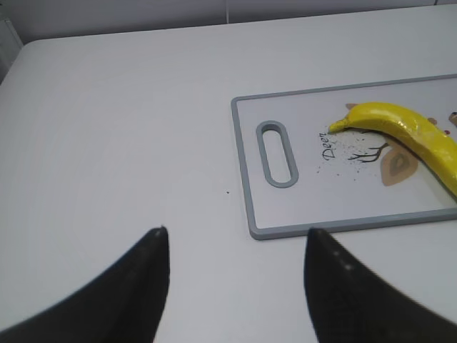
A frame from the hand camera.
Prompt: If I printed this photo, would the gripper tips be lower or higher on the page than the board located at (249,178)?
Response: The gripper tips are lower in the photo.

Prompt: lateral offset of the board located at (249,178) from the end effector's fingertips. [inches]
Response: Looks like 0.8 inches to the right.

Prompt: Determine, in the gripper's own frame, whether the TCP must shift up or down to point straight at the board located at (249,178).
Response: Go down.

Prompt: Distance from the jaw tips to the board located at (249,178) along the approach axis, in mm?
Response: About 289 millimeters.

